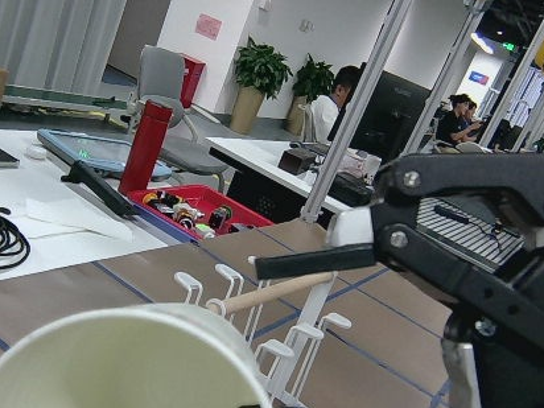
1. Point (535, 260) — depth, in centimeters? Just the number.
19.8
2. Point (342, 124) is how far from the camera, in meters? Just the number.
1.370
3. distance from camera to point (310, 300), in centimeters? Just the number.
68.9
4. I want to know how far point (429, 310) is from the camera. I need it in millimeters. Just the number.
1240
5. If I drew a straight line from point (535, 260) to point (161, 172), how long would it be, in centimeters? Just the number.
135.3
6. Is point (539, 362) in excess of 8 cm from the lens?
Yes.
